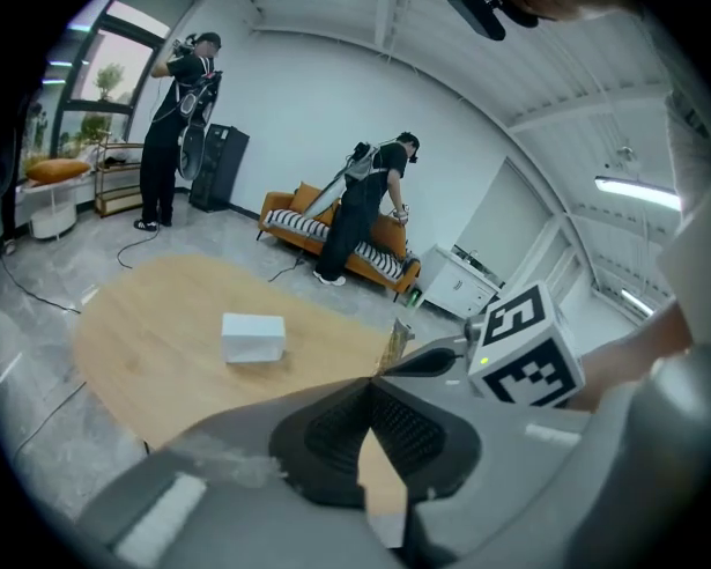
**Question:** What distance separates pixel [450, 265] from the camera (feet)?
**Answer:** 5.9 ft

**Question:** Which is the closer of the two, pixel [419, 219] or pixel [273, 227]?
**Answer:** pixel [273, 227]

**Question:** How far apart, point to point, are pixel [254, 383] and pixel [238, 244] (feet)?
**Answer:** 5.2 ft

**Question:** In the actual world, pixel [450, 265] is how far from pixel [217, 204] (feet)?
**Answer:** 9.7 ft

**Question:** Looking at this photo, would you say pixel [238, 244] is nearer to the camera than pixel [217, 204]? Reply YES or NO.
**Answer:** YES

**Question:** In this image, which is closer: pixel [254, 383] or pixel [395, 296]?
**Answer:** pixel [254, 383]

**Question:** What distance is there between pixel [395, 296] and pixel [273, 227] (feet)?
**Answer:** 4.7 ft

